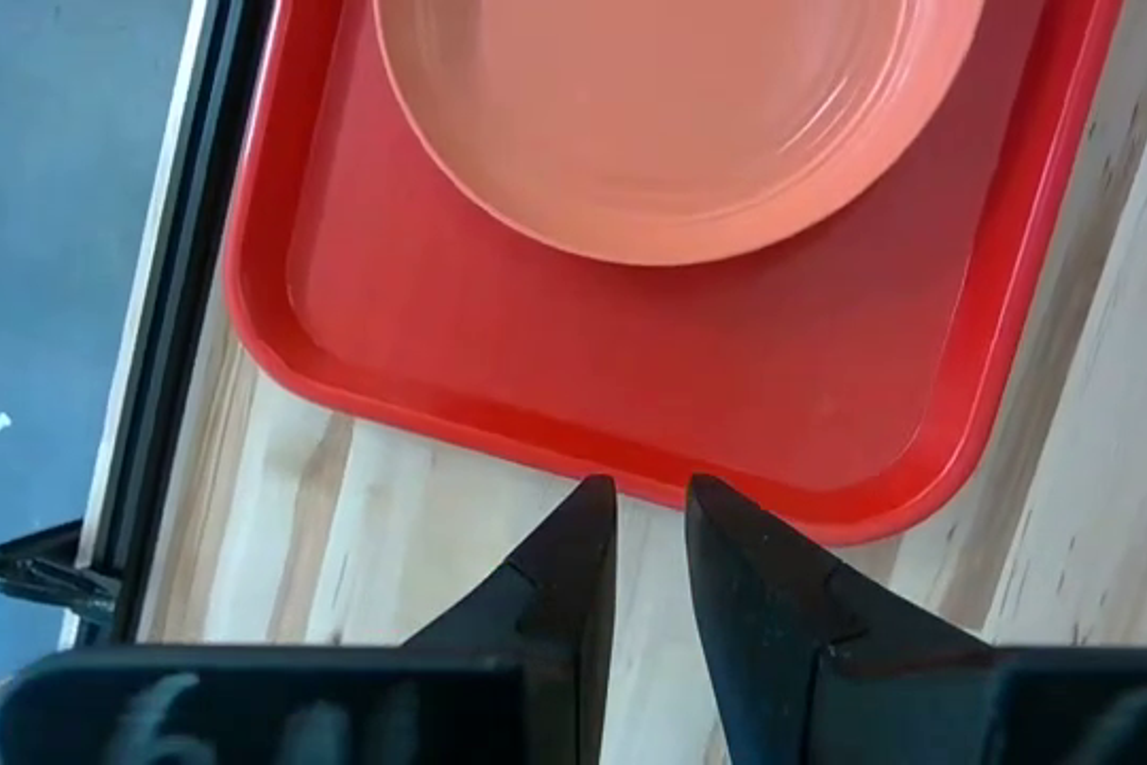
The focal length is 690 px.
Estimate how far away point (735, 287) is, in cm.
31.4
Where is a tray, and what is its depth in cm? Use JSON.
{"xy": [791, 370], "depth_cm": 31.1}
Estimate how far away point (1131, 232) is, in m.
0.290
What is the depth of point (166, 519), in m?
0.364
